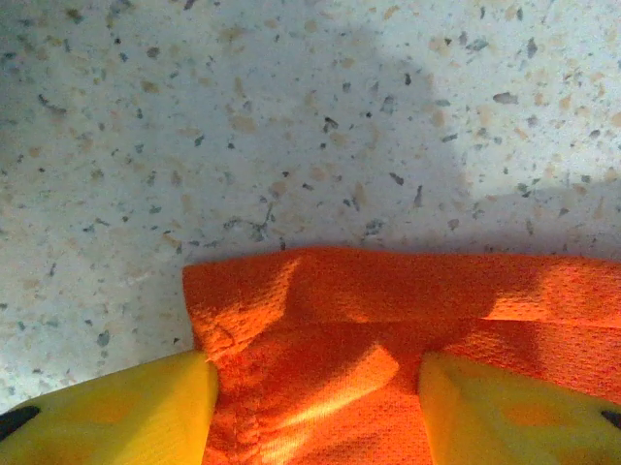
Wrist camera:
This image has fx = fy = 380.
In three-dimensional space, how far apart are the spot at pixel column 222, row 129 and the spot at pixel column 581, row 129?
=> 77 millimetres
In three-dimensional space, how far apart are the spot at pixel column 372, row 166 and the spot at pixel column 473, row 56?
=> 30 millimetres
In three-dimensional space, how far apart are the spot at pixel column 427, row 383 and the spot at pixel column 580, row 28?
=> 82 millimetres
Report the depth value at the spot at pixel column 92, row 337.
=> 92 millimetres
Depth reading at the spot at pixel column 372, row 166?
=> 82 millimetres
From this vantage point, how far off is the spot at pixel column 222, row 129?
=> 81 millimetres
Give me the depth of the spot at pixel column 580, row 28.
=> 76 millimetres
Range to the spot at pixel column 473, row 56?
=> 77 millimetres
